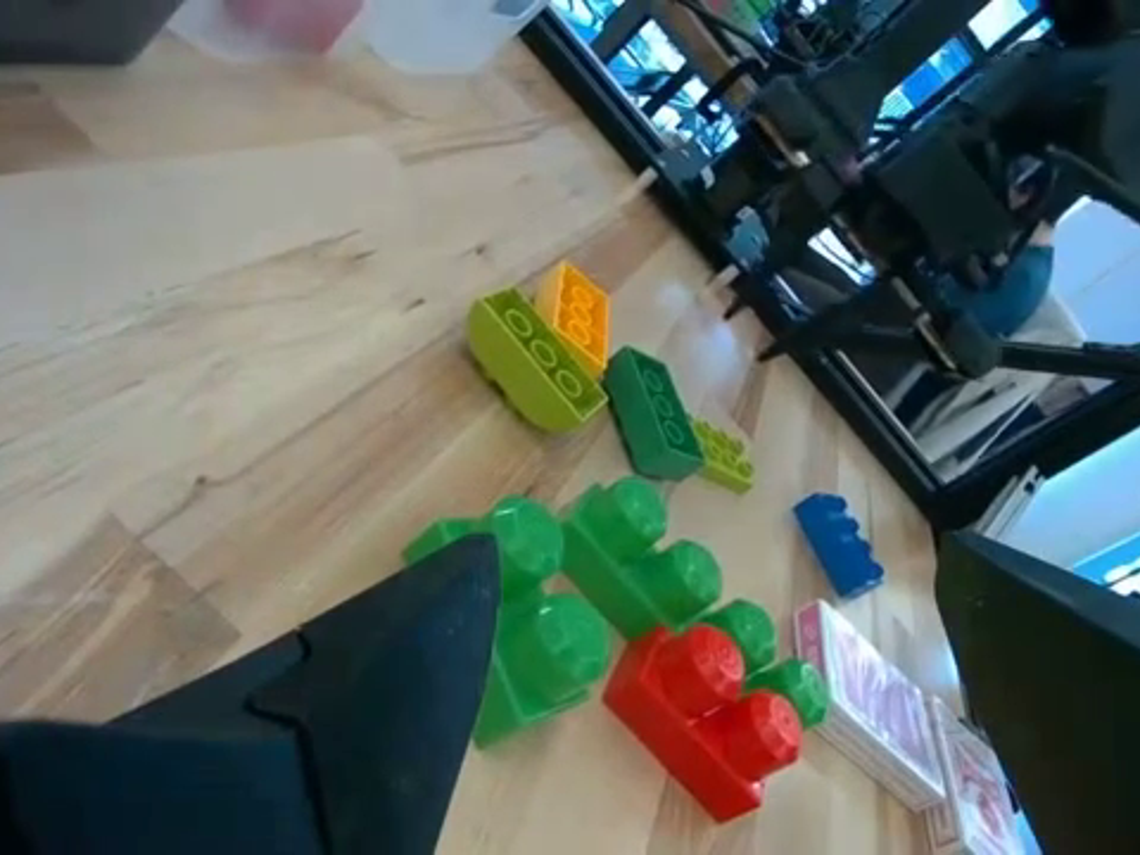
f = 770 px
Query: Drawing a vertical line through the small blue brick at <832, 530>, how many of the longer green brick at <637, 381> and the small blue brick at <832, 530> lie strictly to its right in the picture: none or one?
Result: none
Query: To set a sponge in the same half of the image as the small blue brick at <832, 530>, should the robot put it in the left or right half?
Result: right
